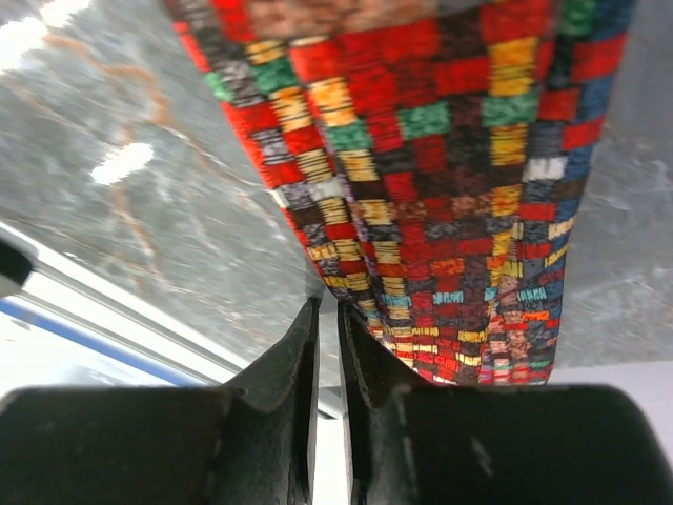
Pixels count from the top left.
What's the z-distance of pixel (302, 262) from the camera? In inches, please. Format: JSON Answer: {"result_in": 5.0}
Estimate how far from the lens pixel (544, 148) is. In inches, please. Format: JSON Answer: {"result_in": 3.0}
how far pixel (304, 316) from pixel (544, 148)
In inches, please. Format: JSON Answer: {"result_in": 3.1}
Depth to pixel (545, 360), please. In inches, please. Format: JSON Answer: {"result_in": 5.8}
